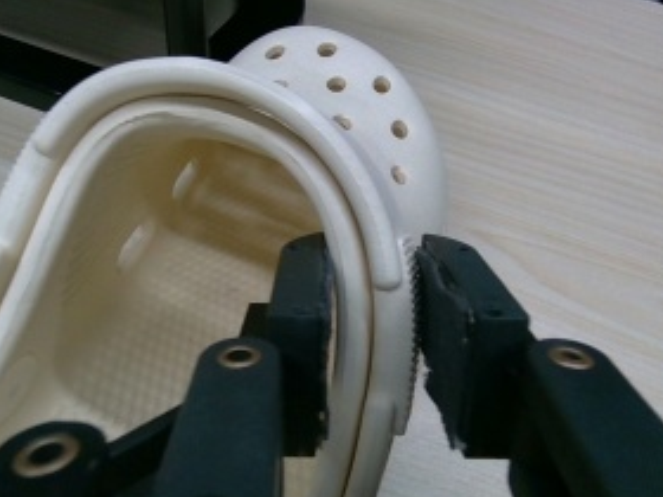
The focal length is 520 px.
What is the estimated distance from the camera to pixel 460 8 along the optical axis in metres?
0.373

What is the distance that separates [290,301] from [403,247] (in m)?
0.028

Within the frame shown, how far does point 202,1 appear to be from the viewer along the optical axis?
18.8 centimetres

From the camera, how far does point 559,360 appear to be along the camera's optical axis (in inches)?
2.70

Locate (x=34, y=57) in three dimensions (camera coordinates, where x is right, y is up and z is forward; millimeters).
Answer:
(-142, 91, 243)

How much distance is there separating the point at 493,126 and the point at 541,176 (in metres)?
0.041

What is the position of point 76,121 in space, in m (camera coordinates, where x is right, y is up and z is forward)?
(-0.051, 0.026, 0.103)

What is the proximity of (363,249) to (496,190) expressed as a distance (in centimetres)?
17.6

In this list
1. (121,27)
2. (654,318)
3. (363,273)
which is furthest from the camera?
(121,27)

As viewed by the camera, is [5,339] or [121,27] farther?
[121,27]

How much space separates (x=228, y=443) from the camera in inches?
2.14

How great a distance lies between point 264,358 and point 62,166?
0.226 ft

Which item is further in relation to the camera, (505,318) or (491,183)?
(491,183)

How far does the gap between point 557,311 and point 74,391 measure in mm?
178

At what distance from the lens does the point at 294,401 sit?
3.00 inches

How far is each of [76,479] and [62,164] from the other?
7.5 cm

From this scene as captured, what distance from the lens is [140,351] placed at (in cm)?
16.5

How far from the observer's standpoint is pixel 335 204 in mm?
96

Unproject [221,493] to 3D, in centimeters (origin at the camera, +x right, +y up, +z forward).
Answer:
(-1.0, -2.3, 4.8)

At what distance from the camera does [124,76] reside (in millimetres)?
98

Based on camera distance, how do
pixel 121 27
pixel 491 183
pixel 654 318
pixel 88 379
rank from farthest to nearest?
pixel 121 27 → pixel 491 183 → pixel 654 318 → pixel 88 379

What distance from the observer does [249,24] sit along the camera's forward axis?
0.290 metres

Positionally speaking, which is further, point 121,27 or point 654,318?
point 121,27
